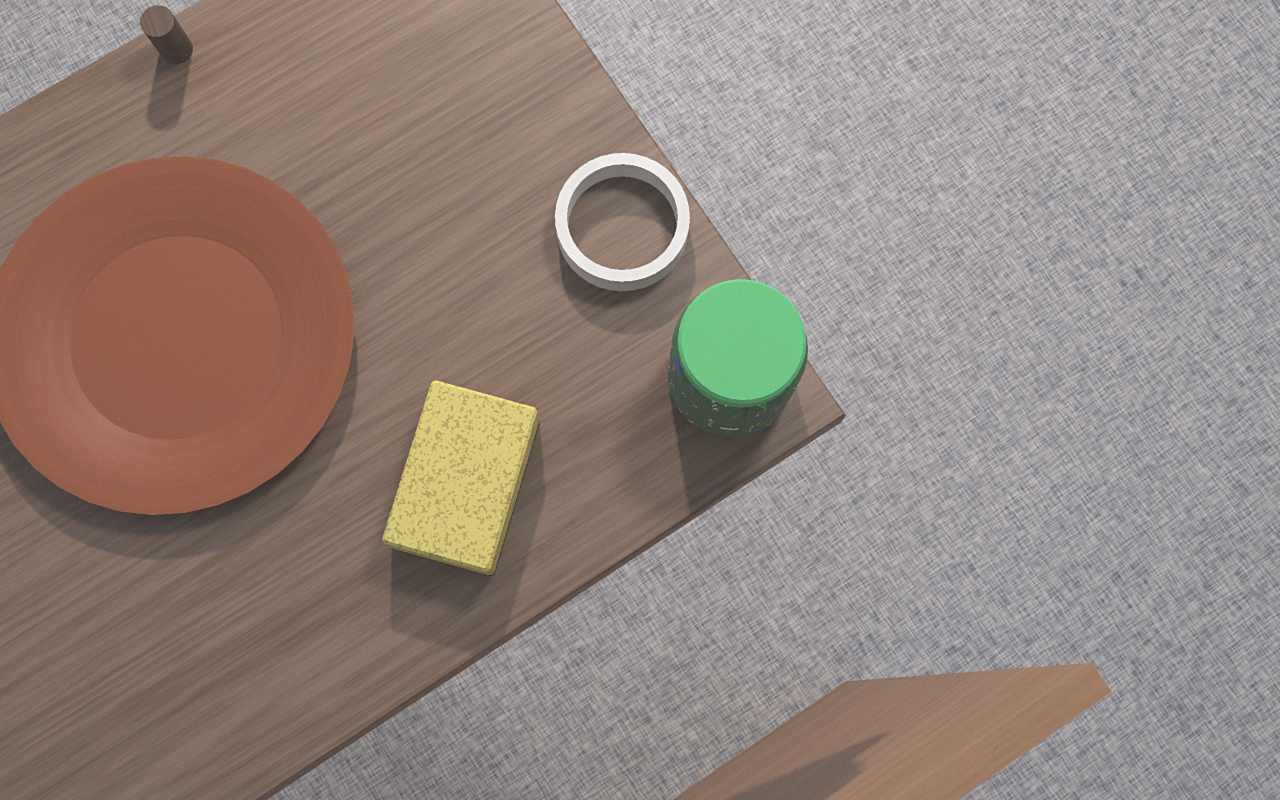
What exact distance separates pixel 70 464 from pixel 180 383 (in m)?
0.088

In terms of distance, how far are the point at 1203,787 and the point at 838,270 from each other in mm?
781

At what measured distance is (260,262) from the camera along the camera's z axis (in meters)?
0.987

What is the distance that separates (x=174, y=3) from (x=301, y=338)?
3.789ft

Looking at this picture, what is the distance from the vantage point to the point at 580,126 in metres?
1.016

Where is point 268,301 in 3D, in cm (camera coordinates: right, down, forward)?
(-25.5, -6.8, 98.3)

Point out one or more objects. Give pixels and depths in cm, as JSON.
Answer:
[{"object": "cylinder", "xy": [166, 34], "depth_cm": 98.0}, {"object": "plate", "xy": [171, 335], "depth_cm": 97.7}]

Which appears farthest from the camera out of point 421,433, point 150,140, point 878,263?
point 878,263

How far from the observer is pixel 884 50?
1936 mm

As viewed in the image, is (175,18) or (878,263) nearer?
(175,18)

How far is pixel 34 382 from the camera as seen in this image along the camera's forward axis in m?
0.961

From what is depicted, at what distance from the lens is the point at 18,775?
921 mm

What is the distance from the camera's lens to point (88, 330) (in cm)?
97.7

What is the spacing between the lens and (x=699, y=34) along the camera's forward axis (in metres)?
1.937

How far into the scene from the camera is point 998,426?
72.12 inches

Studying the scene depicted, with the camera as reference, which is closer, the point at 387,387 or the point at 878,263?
the point at 387,387

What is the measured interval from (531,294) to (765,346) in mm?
193

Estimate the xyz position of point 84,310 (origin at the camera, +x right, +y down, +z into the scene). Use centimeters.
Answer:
(-38.1, -6.1, 98.0)
